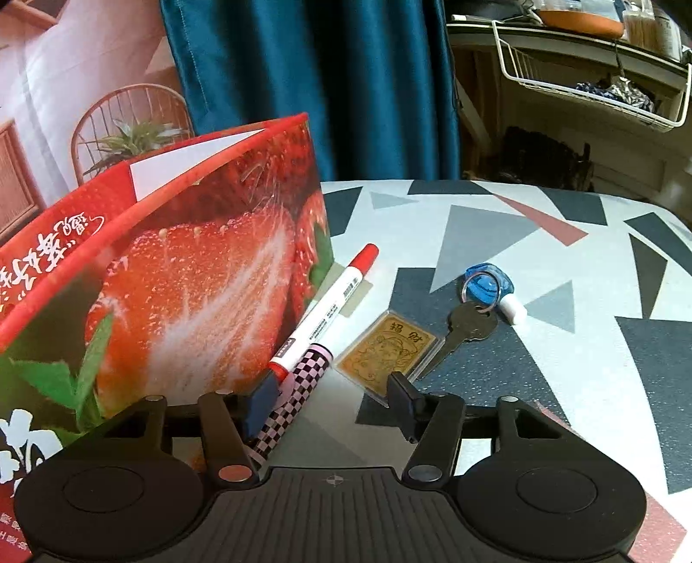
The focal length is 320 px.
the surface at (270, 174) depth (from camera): 17.3 cm
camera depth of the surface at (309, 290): 24.5 cm
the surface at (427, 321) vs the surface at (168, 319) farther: the surface at (427, 321)
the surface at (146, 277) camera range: 10.4 cm
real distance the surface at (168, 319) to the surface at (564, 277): 28.3 cm
